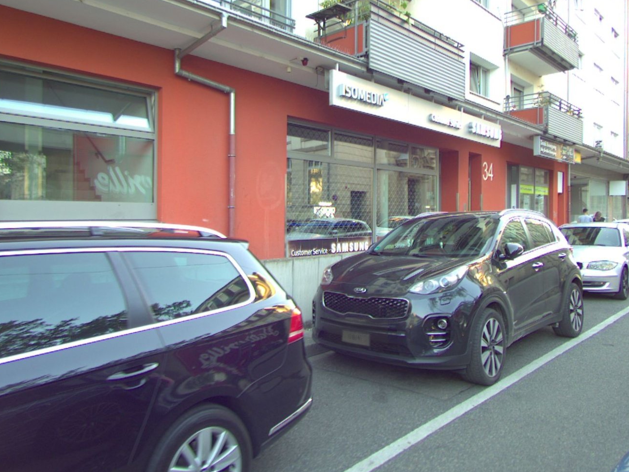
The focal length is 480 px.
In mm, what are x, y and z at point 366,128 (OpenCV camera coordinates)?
(1195, -2406, 11277)

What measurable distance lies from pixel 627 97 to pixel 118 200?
34181 millimetres

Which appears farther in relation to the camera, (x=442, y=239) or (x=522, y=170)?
(x=522, y=170)

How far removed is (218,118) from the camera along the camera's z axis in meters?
8.05

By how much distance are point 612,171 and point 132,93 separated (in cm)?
2934

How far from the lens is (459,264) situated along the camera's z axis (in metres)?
4.72

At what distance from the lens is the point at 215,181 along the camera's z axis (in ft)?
26.5

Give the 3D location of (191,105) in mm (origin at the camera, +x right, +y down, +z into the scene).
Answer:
(-2018, -2050, 7648)

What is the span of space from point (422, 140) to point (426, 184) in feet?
4.95

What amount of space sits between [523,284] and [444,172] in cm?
1036

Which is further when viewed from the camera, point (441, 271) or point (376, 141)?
point (376, 141)

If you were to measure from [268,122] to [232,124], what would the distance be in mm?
1009

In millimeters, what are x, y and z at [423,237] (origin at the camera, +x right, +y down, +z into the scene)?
(1496, 20, 6967)

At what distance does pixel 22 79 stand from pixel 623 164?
30.2 metres

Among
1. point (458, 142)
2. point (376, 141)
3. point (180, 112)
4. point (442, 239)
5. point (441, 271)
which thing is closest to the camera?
point (441, 271)

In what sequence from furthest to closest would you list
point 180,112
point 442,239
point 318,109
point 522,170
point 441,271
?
point 522,170 → point 318,109 → point 180,112 → point 442,239 → point 441,271

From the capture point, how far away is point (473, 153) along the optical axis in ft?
53.5

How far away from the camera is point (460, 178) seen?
14972 mm

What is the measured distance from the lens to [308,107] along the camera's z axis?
9700 millimetres

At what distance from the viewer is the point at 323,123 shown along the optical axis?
10.3m

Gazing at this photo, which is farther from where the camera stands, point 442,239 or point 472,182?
point 472,182

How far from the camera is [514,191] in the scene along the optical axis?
1920cm

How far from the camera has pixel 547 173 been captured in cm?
2152
